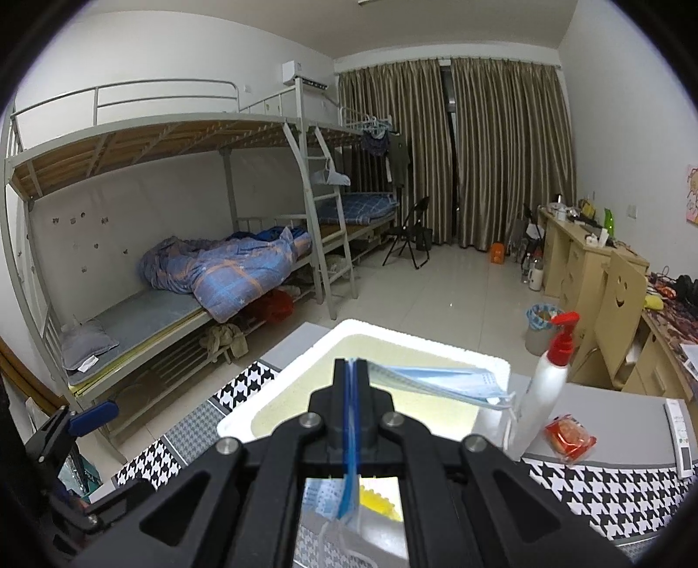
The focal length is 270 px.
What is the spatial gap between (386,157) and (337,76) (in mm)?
1850

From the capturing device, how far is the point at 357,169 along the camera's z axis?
3.75 meters

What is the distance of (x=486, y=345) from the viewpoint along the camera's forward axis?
160.1 cm

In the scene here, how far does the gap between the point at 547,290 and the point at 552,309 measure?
2.807ft

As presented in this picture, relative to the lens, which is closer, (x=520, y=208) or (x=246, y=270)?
(x=246, y=270)

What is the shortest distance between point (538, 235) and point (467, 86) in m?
2.15

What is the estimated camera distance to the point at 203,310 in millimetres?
1321

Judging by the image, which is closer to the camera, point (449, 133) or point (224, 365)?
point (224, 365)

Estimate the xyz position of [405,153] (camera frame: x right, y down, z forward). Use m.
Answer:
(0.741, -1.937, 3.170)

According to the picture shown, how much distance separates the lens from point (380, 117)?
3.19m

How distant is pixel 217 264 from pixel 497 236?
3387 millimetres

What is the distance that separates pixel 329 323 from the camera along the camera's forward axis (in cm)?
200.9

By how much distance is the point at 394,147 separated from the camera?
9.800 ft

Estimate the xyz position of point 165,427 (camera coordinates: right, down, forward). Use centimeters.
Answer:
(-101.3, 71.3, 107.8)

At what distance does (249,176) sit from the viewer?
2.46 m

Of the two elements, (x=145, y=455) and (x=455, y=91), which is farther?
(x=455, y=91)

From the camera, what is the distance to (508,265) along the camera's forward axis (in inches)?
111.27
